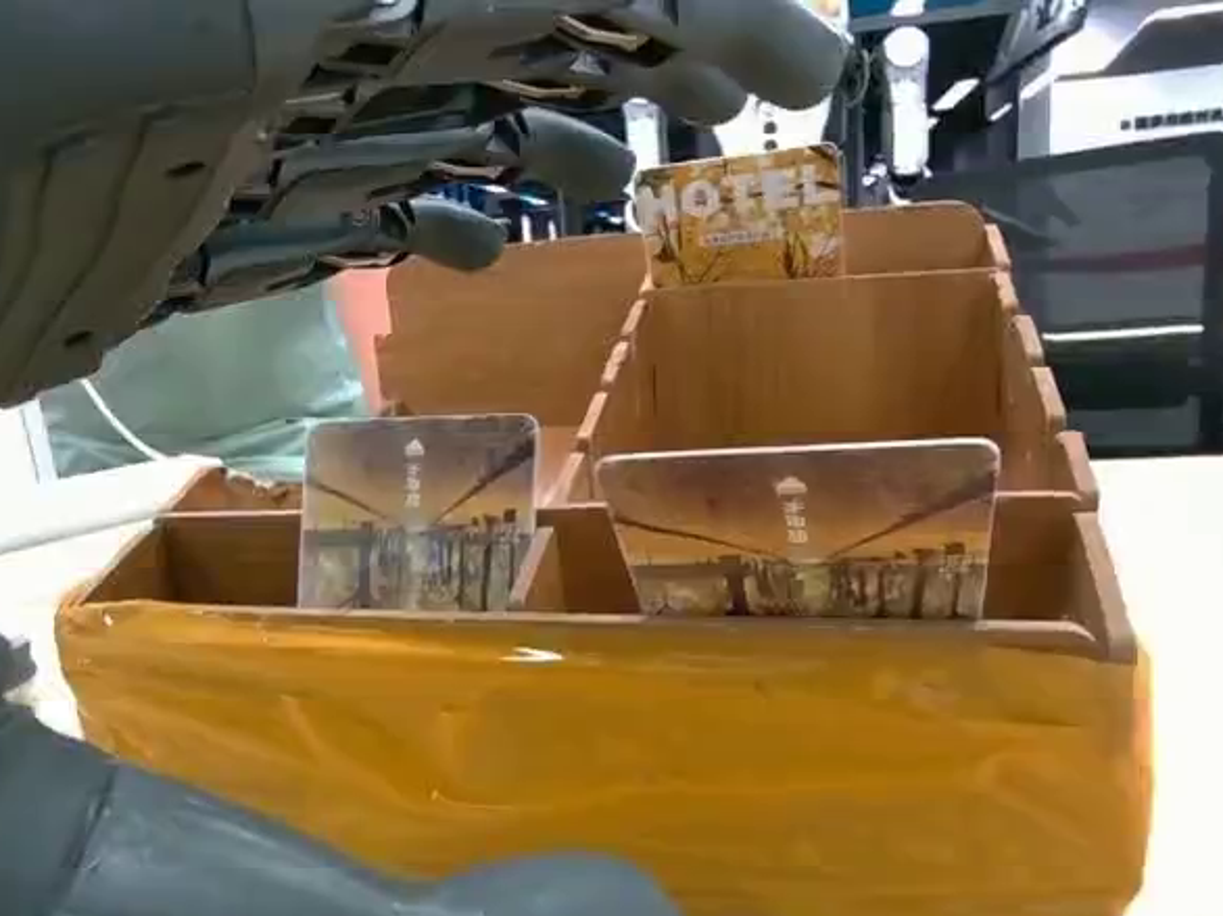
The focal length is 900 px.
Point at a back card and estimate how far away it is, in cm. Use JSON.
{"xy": [737, 215], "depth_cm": 25.4}
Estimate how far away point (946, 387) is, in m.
0.265
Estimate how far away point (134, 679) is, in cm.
18.9
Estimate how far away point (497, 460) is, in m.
0.194
